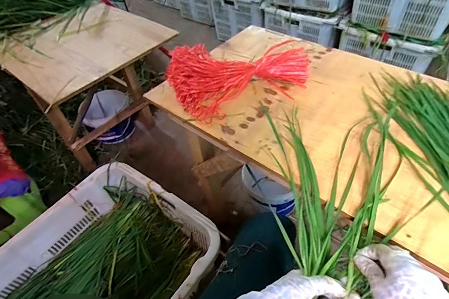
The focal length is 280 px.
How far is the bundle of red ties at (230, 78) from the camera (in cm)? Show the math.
Edge pixels: (166, 80), (308, 72)
Physical size: about 34.6 cm
Apparent size = sqrt((308 - 166)^2 + (80 - 72)^2) = 142 px
Distance = focal length * physical size / apparent size = 280 * 34.6 / 142 = 68.2 cm
